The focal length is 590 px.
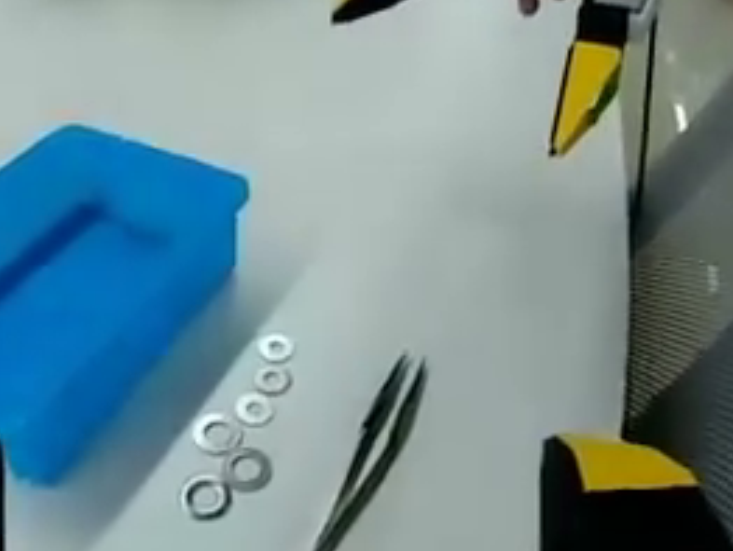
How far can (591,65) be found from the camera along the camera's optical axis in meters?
0.253

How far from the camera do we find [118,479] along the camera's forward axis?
0.209 m

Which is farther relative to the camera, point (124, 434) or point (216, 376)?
point (216, 376)

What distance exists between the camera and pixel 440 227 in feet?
1.147

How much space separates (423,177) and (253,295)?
0.501 ft

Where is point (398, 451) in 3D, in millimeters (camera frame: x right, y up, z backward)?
(15, -73, -239)

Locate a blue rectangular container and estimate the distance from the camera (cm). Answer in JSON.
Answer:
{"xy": [48, 283], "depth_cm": 27.0}

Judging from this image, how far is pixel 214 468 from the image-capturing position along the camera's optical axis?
0.221m

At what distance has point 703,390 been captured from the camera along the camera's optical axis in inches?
11.07

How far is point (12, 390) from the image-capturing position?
0.730 ft

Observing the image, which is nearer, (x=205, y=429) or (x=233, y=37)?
(x=205, y=429)

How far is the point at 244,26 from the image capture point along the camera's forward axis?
1.818 ft

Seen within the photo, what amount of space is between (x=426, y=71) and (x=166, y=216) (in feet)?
1.013

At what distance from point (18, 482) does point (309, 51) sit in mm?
443

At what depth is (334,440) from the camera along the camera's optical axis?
0.240m

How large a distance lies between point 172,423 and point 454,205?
0.218m

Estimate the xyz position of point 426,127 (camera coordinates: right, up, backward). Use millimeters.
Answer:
(47, 110, -436)

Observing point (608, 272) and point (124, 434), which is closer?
point (124, 434)
